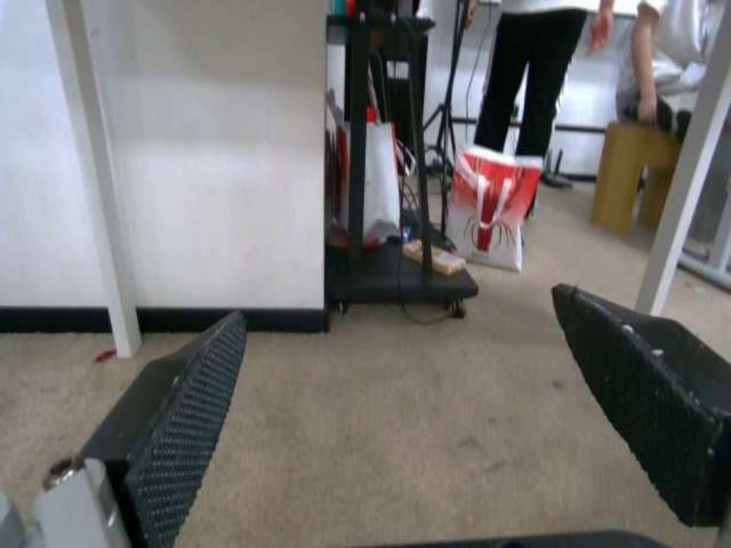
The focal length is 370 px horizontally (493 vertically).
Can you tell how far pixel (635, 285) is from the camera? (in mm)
1308 mm

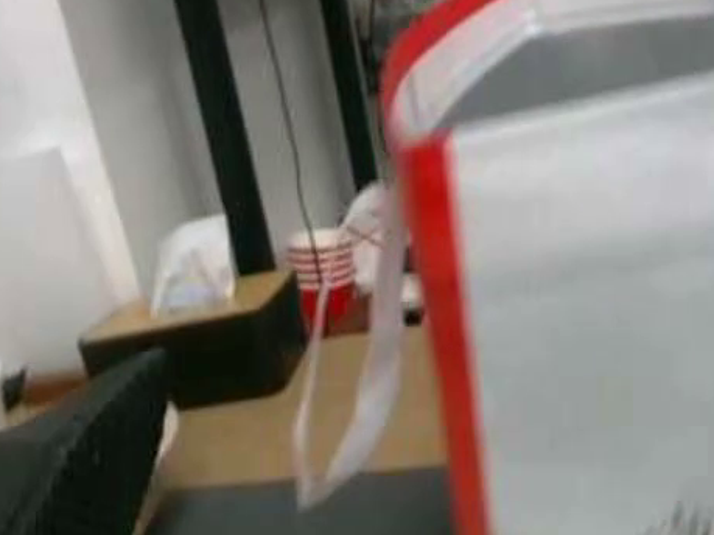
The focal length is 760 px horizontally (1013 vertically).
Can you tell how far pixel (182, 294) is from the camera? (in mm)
825 mm

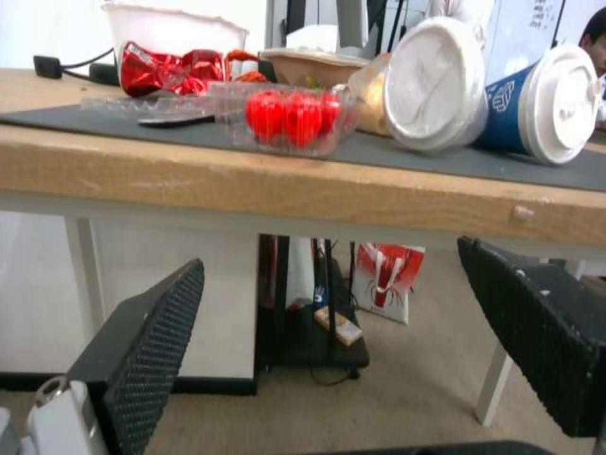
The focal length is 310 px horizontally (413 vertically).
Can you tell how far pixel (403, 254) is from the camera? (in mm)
1354 mm

